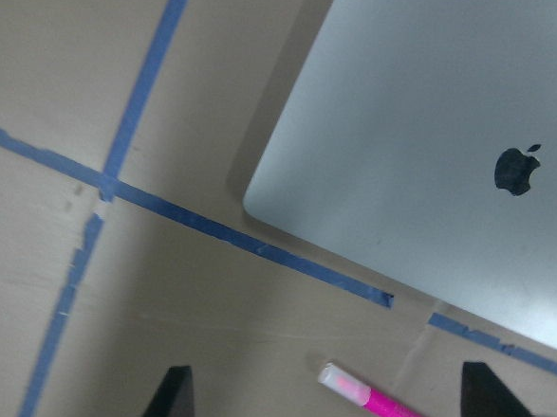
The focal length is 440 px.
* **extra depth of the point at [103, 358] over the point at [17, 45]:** 5 cm
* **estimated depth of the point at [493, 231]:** 30 cm
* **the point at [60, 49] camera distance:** 25 cm
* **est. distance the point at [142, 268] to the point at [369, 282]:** 15 cm
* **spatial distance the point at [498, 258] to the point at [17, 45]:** 33 cm
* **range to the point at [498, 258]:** 31 cm
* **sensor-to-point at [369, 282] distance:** 31 cm
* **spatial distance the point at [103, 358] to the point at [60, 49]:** 20 cm
